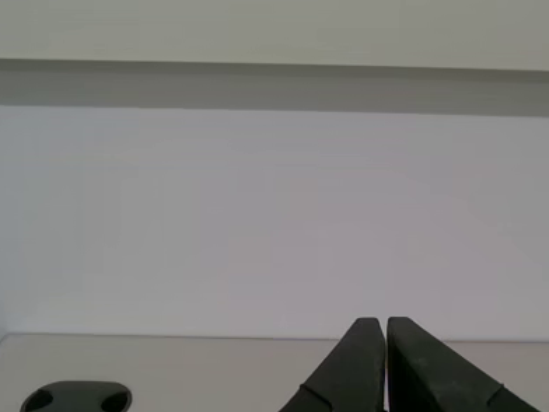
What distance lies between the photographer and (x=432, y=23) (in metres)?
0.41

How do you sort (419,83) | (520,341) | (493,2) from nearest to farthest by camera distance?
(493,2)
(419,83)
(520,341)

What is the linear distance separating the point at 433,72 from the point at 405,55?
0.206 feet

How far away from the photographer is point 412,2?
0.41 m

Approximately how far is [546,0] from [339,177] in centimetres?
22.1

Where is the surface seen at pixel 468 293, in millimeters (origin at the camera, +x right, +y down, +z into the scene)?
(204, 92, 555)

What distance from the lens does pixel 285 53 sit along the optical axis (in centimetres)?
42.4

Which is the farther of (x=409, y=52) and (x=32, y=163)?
(x=32, y=163)

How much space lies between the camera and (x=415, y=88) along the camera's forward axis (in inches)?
18.83

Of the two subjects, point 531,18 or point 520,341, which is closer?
point 531,18

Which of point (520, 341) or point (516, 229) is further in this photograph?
point (520, 341)

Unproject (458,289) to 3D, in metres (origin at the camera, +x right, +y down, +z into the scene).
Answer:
(0.193, 0.087, 0.555)

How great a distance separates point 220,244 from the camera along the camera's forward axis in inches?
21.58

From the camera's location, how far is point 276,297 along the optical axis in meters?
0.57

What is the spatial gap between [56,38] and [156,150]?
12.3cm

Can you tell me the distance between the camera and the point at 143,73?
48.5 cm

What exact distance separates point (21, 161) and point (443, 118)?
15.06 inches

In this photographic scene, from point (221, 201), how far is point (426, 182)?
0.19 meters

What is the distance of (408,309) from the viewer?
56.6 centimetres

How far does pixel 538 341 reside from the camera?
573mm

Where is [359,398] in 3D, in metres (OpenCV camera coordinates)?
(0.011, 0.024, 0.067)

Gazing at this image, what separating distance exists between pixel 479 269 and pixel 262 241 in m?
0.22

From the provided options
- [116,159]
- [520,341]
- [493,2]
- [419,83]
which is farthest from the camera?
[520,341]
